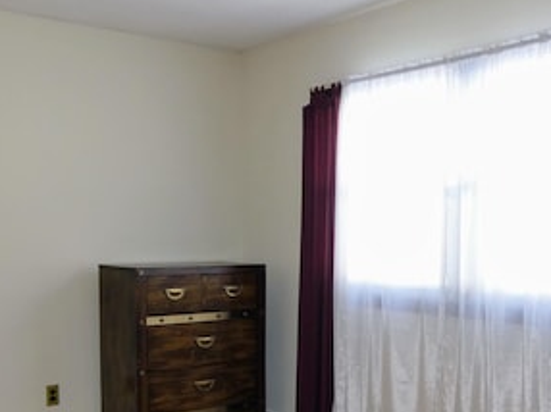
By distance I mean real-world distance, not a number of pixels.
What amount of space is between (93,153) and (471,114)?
79.7 inches

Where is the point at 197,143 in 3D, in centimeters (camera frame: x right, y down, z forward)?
(-47, -37, 421)

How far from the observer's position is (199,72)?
4.23m

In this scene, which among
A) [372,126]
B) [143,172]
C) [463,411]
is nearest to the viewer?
[463,411]

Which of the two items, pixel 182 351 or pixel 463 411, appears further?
pixel 182 351

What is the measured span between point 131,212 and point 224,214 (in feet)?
2.02

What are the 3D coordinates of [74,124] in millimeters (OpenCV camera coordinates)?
(-1076, -424, 3744)

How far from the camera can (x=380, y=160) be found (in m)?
3.32

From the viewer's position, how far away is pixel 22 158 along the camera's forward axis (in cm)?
356

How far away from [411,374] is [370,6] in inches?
70.7

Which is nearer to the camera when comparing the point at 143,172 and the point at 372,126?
the point at 372,126

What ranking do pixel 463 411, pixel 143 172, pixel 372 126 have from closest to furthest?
1. pixel 463 411
2. pixel 372 126
3. pixel 143 172

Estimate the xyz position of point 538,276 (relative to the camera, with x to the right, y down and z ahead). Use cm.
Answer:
(102, 28, 260)

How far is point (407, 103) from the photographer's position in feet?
10.6

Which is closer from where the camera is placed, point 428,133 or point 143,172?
point 428,133

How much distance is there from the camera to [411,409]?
10.2 feet

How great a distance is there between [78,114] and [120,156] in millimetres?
317

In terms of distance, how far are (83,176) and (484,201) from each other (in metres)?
2.13

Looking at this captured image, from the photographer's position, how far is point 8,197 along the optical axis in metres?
3.51

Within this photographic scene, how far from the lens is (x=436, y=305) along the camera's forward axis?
301 cm

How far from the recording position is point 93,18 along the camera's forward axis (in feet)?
12.1

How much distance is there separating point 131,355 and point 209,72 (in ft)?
5.98

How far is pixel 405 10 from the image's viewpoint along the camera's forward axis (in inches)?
131
